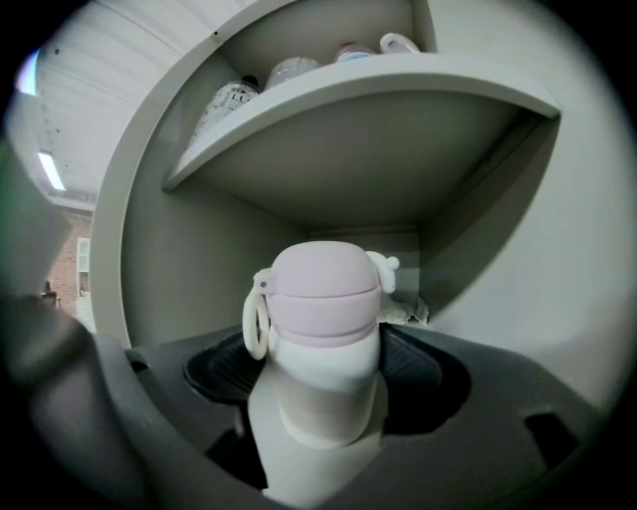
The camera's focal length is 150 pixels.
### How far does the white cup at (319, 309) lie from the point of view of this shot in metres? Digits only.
0.061

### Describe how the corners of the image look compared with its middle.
The corners are black from the round fisheye view, while the middle is lit and visible.

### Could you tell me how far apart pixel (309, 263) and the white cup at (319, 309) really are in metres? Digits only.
0.020

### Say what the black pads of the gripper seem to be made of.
They seem to be made of rubber or a similar soft plastic.

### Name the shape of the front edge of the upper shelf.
Curved, like an arc

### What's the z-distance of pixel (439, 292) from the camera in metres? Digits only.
0.209

